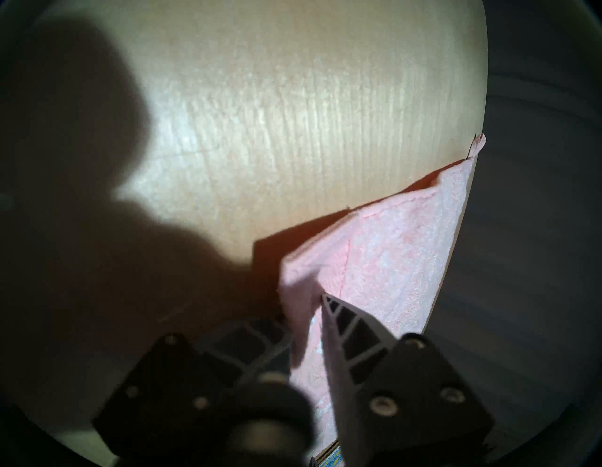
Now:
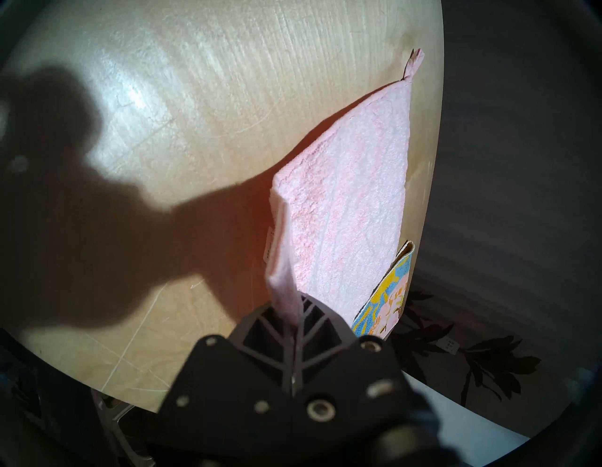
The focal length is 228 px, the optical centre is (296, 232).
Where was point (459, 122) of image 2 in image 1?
[465, 230]
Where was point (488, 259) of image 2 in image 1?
[477, 368]
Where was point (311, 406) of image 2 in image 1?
on the gripper
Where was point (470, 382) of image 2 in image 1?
out of view
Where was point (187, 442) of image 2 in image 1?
on the gripper
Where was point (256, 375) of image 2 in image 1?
on the gripper
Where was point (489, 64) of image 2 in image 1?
[505, 175]
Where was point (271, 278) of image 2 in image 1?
moved
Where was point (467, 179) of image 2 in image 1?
[466, 286]
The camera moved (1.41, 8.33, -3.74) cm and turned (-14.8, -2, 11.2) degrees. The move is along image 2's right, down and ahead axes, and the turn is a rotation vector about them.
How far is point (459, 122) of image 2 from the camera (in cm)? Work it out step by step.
In image 1: (465, 230)
Lens distortion: too large to triangulate
Depth by eye ≈ 80.9 cm
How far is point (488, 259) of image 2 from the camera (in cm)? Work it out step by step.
In image 1: (477, 368)
Lens distortion: too large to triangulate
Depth by eye ≈ 102.1 cm
